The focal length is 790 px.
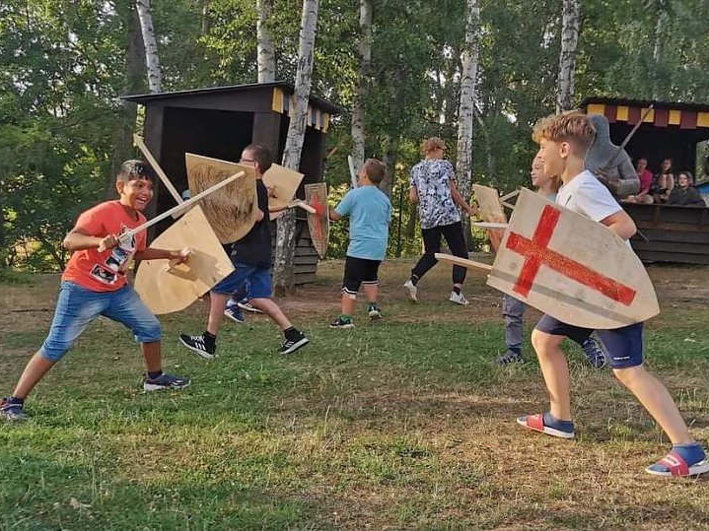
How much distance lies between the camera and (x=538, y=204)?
3588mm

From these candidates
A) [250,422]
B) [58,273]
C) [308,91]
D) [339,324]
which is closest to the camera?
[250,422]

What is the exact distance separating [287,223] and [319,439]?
6.03 meters

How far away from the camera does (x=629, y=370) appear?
139 inches

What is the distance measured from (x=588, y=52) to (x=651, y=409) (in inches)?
1150

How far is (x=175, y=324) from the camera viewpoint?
7.70 metres

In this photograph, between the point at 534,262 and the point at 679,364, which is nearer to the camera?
the point at 534,262

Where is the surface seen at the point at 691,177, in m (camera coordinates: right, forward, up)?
(6.64, 15.35, 1.73)

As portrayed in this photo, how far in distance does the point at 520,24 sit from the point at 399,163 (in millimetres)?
8834

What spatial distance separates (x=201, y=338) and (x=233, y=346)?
0.43m

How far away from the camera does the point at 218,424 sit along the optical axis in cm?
407

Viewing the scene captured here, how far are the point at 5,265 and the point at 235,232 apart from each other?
7.78 meters

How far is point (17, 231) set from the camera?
23580mm

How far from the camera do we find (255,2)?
43.4 ft

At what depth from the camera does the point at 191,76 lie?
24.5 metres

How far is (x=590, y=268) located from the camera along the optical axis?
354 centimetres

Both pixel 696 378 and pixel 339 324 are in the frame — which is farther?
pixel 339 324

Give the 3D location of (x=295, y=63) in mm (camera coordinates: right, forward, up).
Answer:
(-1279, 17083, 4378)

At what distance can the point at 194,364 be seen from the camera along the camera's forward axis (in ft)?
18.7

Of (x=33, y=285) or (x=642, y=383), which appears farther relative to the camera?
(x=33, y=285)

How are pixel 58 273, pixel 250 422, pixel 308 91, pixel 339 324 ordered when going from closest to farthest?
1. pixel 250 422
2. pixel 339 324
3. pixel 308 91
4. pixel 58 273

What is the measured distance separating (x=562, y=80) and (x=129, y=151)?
41.3 ft

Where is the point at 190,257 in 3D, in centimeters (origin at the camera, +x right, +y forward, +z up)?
(-104, 502, 5)
